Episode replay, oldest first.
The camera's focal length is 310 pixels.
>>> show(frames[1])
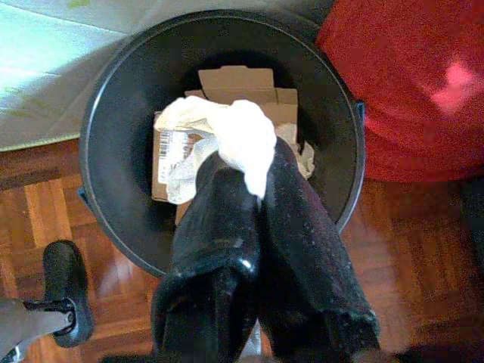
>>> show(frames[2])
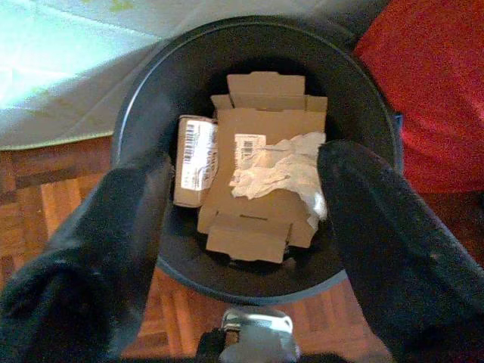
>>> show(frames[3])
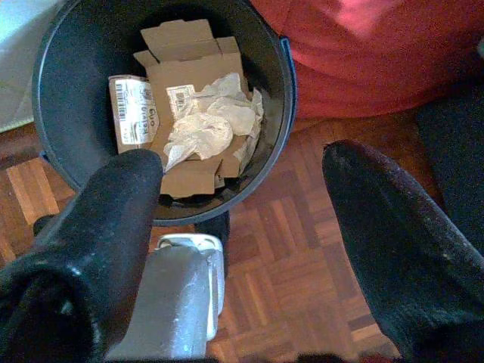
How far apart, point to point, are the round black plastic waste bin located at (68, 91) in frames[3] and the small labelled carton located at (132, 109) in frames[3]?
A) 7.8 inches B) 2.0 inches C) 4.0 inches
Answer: C
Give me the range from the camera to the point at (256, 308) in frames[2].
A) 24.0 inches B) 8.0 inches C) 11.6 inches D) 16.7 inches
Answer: C
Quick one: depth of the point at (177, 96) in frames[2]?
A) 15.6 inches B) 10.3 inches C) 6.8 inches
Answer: A
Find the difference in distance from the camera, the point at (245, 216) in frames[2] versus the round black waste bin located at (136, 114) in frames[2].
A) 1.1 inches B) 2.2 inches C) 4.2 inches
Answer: C
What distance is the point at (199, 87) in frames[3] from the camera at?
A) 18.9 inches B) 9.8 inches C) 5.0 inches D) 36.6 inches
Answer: A
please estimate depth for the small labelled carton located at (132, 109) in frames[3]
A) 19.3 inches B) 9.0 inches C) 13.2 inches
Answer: A
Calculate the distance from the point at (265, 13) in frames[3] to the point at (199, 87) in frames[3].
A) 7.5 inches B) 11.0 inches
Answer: A
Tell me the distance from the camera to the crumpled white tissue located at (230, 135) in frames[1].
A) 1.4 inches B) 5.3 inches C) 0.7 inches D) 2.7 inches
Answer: D
